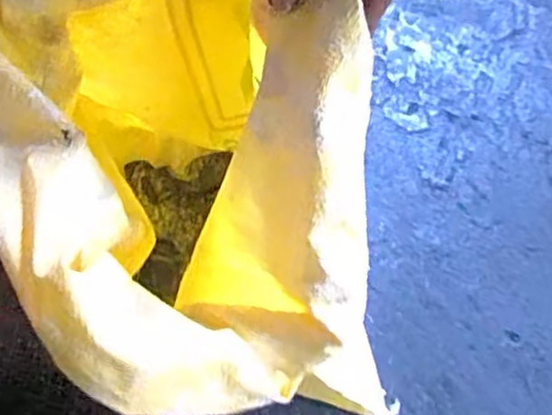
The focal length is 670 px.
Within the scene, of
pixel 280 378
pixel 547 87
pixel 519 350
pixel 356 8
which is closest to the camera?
pixel 356 8

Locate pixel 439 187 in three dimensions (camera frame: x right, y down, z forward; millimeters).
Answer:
(218, -31, 949)

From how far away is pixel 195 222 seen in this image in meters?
0.84

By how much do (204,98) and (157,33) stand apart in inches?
4.16

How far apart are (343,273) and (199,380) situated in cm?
10.5

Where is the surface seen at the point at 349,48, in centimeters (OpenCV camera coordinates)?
(4.0, -8.8, 37.0)

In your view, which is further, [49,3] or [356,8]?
[49,3]

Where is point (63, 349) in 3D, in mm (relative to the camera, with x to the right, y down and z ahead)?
(-120, 79, 375)

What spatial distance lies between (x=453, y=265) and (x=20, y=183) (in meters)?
0.65

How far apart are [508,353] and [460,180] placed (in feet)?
0.74

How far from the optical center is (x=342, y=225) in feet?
1.30

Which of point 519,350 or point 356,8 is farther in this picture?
point 519,350

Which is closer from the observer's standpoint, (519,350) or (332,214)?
(332,214)

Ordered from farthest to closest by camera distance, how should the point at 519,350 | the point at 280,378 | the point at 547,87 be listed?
the point at 547,87 → the point at 519,350 → the point at 280,378

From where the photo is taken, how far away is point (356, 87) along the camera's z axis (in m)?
0.38

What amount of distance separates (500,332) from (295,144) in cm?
61.1

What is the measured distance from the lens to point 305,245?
0.40 m

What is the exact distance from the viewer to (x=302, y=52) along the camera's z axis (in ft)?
1.23

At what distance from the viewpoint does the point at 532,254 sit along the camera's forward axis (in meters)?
0.94

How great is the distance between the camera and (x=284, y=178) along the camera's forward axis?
405 mm

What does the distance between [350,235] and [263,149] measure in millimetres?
72

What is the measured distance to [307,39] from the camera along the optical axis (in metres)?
0.37

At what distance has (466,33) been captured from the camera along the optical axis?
1.03 metres
